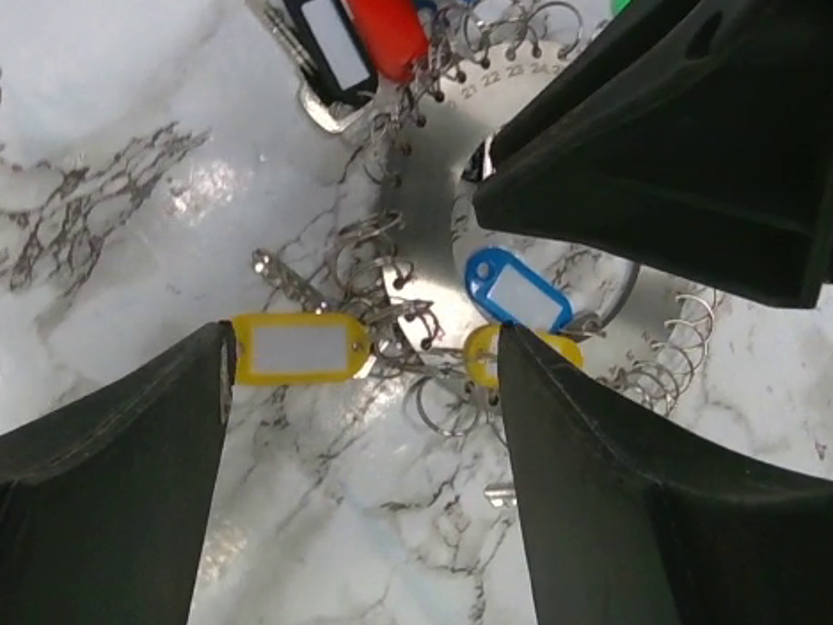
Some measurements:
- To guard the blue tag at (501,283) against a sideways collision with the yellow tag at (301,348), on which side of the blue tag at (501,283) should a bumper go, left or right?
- Left
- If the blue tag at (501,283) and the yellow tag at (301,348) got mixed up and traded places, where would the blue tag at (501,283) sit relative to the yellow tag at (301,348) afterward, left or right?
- Left
